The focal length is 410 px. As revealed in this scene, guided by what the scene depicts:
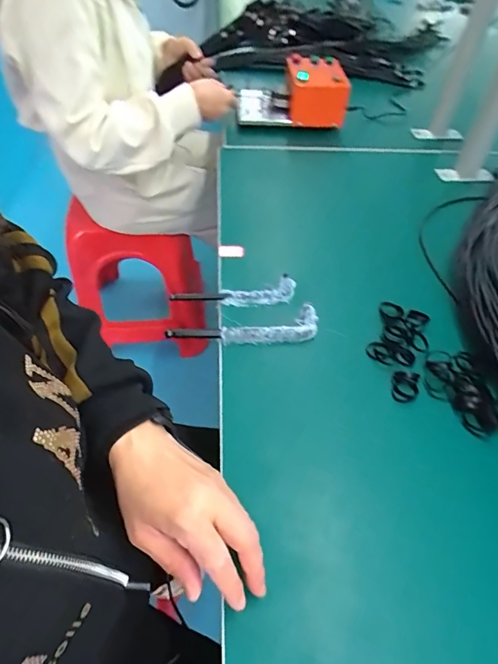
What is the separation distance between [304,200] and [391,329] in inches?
18.87

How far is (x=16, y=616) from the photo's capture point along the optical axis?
20.0 centimetres

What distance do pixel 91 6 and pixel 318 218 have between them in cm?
54.3

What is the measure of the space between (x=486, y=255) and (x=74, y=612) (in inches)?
21.37

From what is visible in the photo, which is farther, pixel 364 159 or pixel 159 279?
pixel 159 279

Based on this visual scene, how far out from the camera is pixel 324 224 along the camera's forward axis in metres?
0.896

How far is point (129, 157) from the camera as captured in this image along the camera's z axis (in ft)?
2.546

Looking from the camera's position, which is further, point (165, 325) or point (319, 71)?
point (165, 325)

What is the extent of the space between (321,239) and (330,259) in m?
0.051

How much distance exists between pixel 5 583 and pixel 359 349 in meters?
0.394

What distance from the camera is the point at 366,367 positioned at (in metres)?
0.475

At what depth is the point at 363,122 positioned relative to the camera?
87.9 centimetres

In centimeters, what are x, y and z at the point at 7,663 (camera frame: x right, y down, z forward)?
(-11.3, 15.5, 19.4)

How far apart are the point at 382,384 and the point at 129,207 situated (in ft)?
2.325

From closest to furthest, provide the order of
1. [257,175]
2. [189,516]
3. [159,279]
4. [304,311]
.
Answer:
1. [189,516]
2. [304,311]
3. [257,175]
4. [159,279]

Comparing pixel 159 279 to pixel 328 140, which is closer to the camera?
pixel 328 140

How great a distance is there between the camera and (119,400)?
33.1cm

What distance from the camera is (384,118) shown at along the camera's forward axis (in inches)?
35.04

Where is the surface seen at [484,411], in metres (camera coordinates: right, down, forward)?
(0.240, 0.081, 0.422)

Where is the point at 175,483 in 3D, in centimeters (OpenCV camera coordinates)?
(-5.2, 10.7, 29.2)

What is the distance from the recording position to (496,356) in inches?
17.75

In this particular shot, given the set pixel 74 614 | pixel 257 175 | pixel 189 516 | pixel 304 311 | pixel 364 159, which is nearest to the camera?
pixel 74 614

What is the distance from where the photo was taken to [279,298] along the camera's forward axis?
0.531 m
